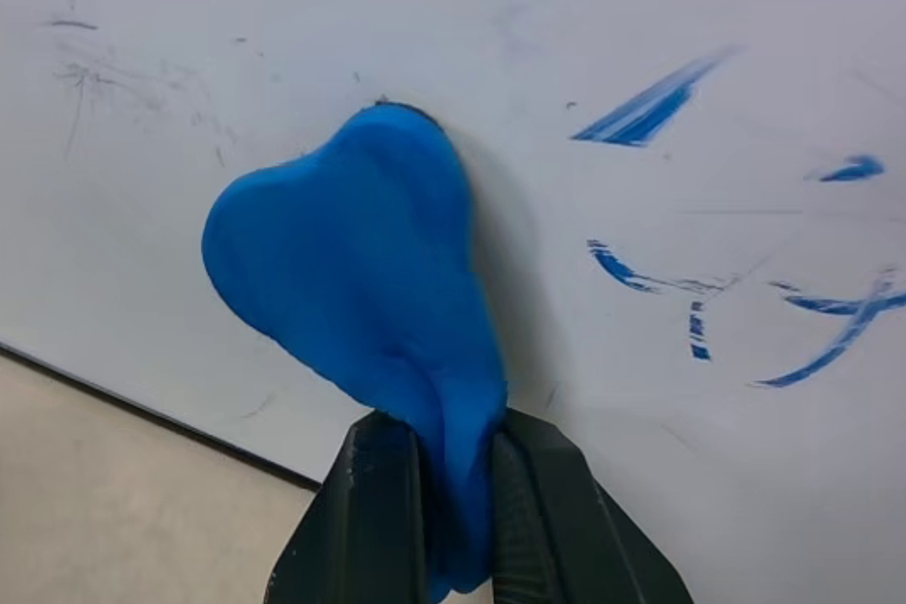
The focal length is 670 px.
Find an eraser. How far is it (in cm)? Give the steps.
Pixel: (359, 312)
Endpoints: (300, 157), (489, 497)
Size in the image = √((489 − 300)² + (497 − 157)²) = 389 px
Physical size ≈ 5.0 cm
Depth = focal length × physical size ÷ size in the image = 670 × 5.0 ÷ 389 = 8.6 cm
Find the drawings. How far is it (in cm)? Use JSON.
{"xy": [715, 288], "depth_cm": 8.5}
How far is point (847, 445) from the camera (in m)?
0.093
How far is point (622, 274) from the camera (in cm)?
8.8
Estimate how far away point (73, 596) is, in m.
0.140
